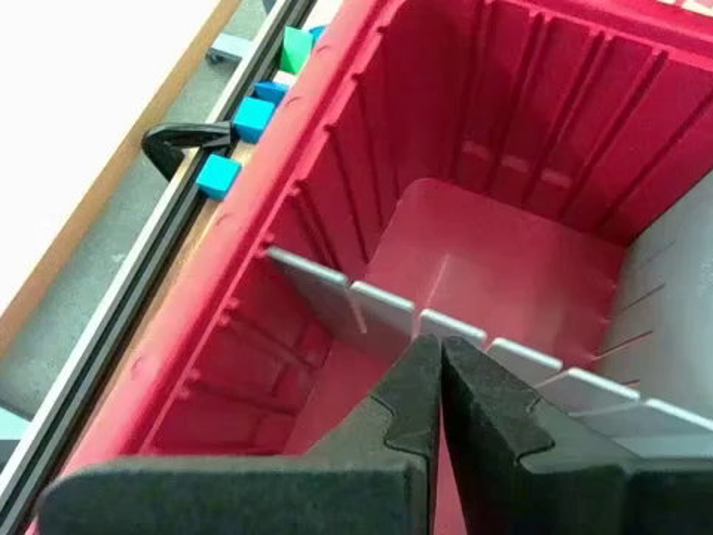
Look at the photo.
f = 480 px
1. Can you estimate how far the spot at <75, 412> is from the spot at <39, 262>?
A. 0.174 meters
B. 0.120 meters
B
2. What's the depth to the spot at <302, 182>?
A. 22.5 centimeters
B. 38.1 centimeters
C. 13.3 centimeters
A
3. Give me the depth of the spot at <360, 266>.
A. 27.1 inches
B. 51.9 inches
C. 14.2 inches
C
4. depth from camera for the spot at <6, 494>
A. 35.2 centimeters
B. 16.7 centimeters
A
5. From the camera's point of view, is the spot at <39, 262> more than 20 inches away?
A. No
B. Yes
A
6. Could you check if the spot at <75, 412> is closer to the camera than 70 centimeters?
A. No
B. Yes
B
